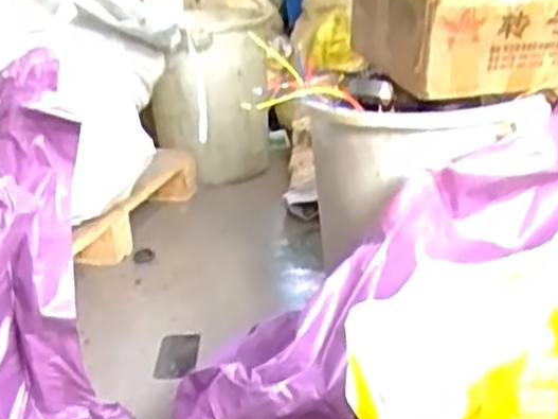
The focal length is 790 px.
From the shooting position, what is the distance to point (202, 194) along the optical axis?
2320 millimetres

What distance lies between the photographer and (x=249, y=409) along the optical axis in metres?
0.906

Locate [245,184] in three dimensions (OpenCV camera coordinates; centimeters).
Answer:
(-10.0, -7.4, 235.3)

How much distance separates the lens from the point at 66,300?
1.107 meters

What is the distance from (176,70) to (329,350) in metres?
1.274

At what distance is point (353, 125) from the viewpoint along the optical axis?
117.3cm

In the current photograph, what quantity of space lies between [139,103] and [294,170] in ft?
1.507

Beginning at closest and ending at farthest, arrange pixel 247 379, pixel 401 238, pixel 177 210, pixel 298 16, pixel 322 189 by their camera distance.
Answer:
pixel 247 379 < pixel 401 238 < pixel 322 189 < pixel 177 210 < pixel 298 16

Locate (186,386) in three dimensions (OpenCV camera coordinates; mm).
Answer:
(-120, 231, 1023)

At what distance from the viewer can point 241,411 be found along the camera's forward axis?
2.990ft

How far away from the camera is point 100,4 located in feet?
5.141

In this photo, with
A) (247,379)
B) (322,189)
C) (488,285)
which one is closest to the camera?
(488,285)

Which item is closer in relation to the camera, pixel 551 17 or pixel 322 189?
pixel 551 17

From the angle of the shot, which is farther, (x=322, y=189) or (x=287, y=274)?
(x=287, y=274)

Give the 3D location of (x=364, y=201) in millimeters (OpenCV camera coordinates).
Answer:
(141, -14, 1289)

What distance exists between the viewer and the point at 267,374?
938 millimetres

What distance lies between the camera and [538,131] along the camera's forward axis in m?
1.169

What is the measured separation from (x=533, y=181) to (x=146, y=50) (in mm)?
1087

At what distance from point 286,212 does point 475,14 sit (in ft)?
3.205

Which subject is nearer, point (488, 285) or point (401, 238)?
point (488, 285)

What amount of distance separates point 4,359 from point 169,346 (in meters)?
0.526

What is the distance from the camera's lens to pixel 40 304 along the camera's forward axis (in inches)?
43.15

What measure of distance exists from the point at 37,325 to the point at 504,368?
27.86 inches
